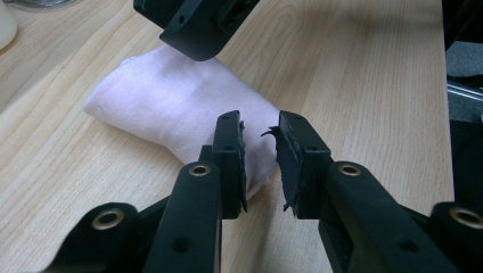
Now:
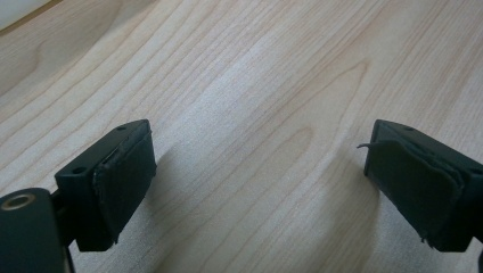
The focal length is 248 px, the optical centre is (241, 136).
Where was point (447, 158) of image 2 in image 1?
on the gripper
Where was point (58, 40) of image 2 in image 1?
out of view
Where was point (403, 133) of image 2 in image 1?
on the gripper
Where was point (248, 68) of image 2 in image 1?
out of view
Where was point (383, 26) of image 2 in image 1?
out of view
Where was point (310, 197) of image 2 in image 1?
out of view
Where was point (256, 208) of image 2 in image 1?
out of view
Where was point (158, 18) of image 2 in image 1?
out of view
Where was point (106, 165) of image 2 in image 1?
on the gripper
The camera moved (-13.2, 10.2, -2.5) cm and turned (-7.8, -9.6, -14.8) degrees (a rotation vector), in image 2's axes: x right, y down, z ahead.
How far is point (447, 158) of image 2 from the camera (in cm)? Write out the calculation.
Same point in image 1: it moves with the camera, so can't triangulate
Depth ≈ 5.8 cm
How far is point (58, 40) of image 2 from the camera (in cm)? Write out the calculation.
Same point in image 1: out of view, so can't triangulate
Depth ≈ 12.7 cm
